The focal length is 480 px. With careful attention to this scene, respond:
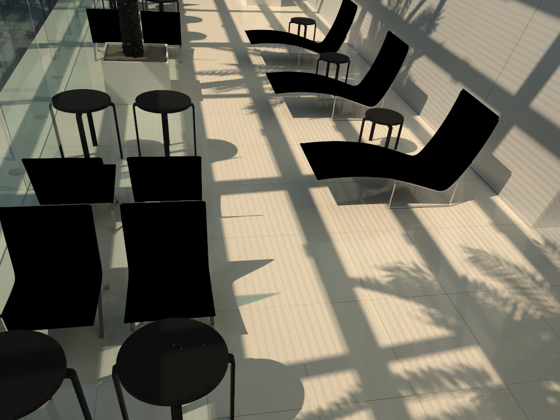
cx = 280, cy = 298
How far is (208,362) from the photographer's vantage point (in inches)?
116

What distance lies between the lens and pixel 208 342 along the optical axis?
306 cm

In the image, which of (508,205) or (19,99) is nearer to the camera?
(19,99)

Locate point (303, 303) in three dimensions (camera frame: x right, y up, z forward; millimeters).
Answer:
(226, -43, 4537)

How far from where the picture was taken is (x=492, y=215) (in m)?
6.00

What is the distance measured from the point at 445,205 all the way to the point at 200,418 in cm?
423

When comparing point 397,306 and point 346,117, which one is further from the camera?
point 346,117

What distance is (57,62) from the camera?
7262mm

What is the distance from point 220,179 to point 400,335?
320 centimetres

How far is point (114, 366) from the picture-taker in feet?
9.61

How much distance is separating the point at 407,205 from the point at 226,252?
249 cm

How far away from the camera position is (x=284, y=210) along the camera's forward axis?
5709mm

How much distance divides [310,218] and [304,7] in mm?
11050

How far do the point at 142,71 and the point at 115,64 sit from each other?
15.5 inches

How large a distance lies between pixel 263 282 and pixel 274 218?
3.80 ft

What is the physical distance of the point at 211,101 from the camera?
8032 millimetres

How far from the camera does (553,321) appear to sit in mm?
4624

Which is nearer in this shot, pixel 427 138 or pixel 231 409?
pixel 231 409

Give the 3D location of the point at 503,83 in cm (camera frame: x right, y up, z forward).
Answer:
(304, 293, 650)

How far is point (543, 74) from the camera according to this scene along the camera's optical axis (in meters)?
5.87

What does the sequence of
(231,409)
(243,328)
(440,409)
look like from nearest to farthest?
(231,409) < (440,409) < (243,328)

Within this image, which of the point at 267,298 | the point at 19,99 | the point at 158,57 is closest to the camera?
the point at 267,298

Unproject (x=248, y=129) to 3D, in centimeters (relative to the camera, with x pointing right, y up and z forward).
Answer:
(-48, 261, 734)
